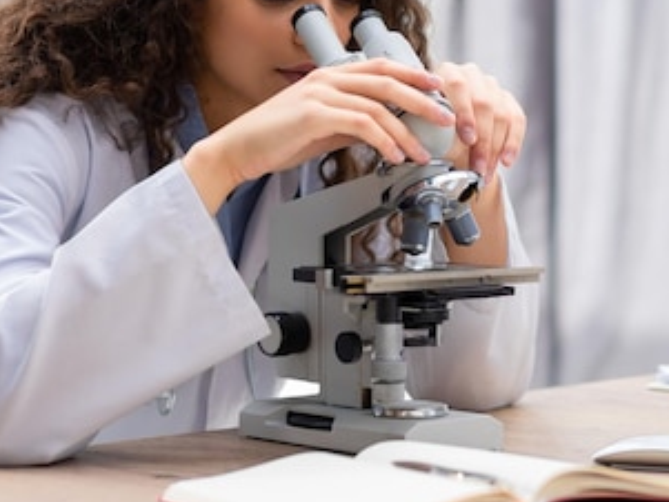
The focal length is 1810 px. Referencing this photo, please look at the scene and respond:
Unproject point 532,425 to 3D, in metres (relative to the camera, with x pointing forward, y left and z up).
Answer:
(1.65, -0.18, -0.16)

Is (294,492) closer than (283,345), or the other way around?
(294,492)

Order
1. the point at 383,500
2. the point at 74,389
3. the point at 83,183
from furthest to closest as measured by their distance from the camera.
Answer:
the point at 83,183 → the point at 74,389 → the point at 383,500

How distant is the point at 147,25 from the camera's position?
1831 mm

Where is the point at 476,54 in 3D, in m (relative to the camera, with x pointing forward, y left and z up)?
(2.93, -0.23, 0.32)

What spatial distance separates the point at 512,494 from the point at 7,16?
93 cm

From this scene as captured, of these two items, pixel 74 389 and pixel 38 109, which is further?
pixel 38 109

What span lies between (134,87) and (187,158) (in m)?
0.33

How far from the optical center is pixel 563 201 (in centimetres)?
284

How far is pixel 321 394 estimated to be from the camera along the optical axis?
1.55m

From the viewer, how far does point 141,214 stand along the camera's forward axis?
1.44m

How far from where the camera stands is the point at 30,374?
1.41m

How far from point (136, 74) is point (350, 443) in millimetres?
524

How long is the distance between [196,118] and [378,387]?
18.3 inches

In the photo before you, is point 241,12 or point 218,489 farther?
point 241,12

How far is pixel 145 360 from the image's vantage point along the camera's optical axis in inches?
56.9

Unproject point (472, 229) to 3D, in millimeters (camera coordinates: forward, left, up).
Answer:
(1544, -118, 18)

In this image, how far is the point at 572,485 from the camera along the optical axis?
3.91 feet

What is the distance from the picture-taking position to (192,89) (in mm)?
1866

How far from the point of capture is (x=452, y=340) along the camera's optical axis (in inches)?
68.9

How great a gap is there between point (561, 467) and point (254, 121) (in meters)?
0.43

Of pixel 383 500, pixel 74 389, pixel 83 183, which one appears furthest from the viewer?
pixel 83 183

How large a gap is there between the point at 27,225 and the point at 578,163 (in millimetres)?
1388
